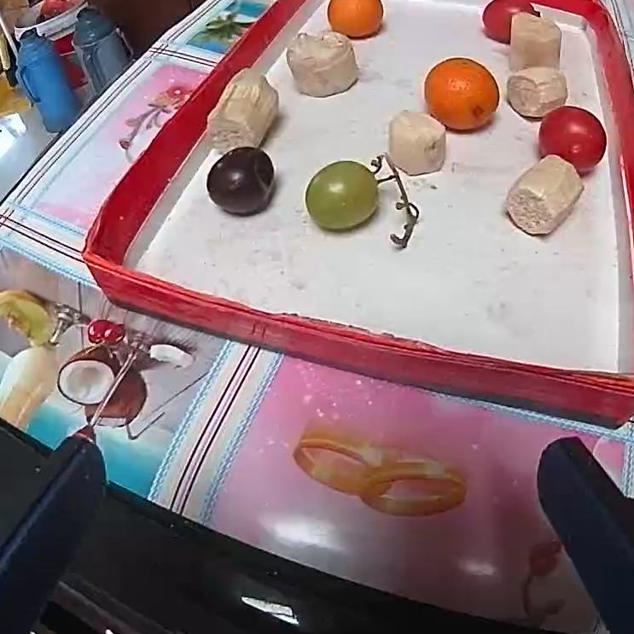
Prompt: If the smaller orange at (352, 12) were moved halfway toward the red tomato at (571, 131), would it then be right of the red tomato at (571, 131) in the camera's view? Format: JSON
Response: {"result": "no"}

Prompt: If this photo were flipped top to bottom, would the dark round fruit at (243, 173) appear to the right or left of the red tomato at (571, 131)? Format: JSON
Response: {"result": "left"}

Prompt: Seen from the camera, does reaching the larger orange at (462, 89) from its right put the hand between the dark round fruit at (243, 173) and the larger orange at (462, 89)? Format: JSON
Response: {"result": "no"}

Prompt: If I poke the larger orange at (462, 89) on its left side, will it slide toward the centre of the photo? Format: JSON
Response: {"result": "no"}

